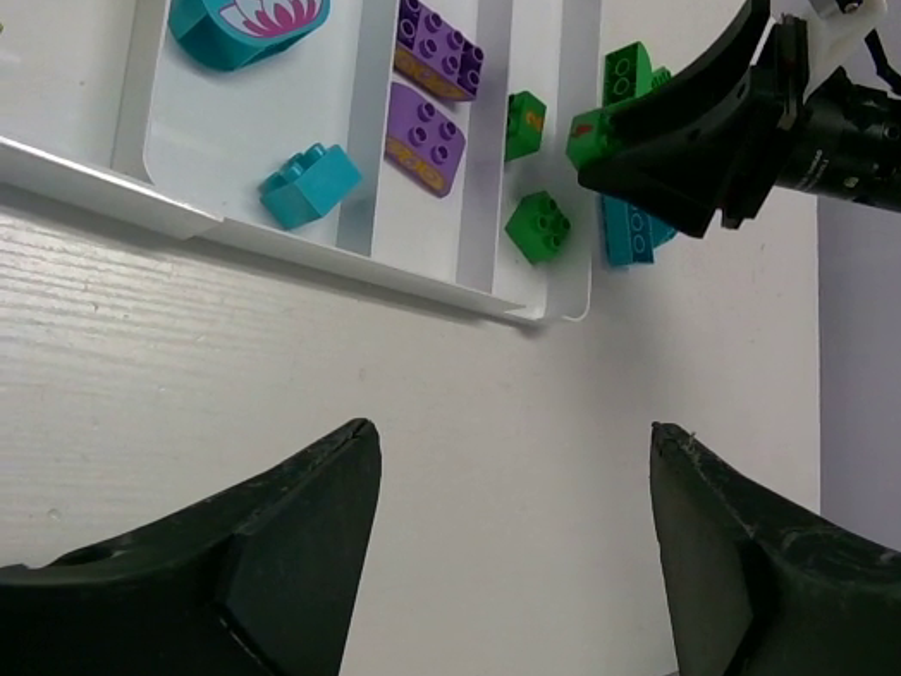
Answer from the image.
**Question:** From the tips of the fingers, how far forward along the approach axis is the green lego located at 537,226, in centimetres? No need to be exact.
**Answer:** 25 cm

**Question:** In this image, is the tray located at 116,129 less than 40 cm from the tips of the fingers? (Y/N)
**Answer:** Y

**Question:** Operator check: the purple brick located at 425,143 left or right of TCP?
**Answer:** Left

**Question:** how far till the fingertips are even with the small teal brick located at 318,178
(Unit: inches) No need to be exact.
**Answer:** 7 in

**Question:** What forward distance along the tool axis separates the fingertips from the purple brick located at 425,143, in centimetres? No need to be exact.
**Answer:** 23 cm

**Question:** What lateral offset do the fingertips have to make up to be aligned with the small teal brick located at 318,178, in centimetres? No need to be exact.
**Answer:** 9 cm left

